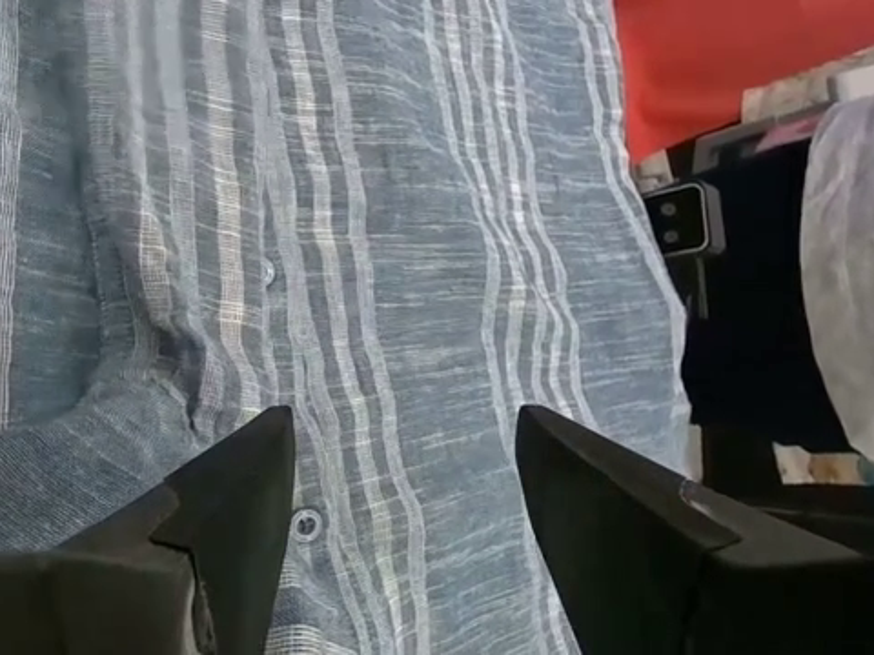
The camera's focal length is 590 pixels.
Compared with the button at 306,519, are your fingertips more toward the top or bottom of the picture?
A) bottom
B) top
B)
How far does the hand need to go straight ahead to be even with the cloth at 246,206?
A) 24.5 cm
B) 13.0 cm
B)
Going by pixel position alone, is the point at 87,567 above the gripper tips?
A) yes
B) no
B)
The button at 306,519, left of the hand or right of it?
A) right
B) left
B)
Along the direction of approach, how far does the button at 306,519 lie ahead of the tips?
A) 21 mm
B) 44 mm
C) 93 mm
C)
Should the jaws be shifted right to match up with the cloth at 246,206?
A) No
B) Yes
A)
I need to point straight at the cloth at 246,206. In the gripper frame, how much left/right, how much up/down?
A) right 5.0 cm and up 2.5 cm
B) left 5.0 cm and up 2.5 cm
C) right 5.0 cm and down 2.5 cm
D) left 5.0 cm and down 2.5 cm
B)
